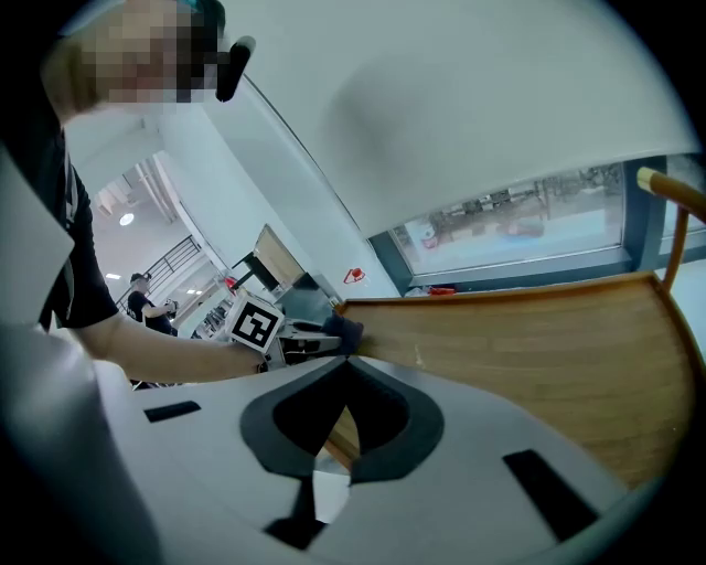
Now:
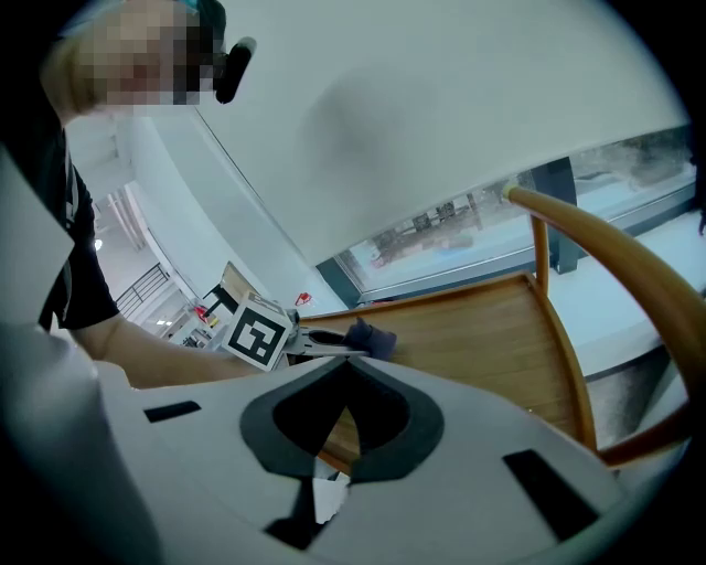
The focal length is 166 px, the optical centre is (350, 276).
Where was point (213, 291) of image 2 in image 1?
[244, 260]
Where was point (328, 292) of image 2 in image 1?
[379, 271]
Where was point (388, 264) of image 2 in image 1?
[439, 246]
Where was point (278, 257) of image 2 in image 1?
[327, 224]
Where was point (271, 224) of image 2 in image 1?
[320, 184]
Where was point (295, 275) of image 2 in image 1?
[345, 247]
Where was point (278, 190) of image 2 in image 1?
[334, 141]
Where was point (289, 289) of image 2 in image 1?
[337, 264]
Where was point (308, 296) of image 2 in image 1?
[361, 273]
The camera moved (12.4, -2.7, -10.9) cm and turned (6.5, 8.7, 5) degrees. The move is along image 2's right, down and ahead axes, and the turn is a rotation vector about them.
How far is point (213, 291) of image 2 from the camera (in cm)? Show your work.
In image 1: (244, 260)
Lens distortion: too large to triangulate
Estimated depth ≈ 63.5 cm
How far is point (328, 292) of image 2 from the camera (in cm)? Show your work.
In image 1: (379, 271)
Lens distortion: small
Corrected for the turn = (379, 271) rotated by (-6.5, -8.7, -5) degrees = (354, 288)
Parallax in x = 354 - 328 = 26 px
Pixels from centre = 354 - 350 = 4 px
Depth = (focal length × move right - pixels from centre × move ahead) / parallax = (166 × 12.4 - 4 × (-10.9)) / 26 = (2058.4 - (-43.6)) / 26 = 2102 / 26 = 80.8 cm
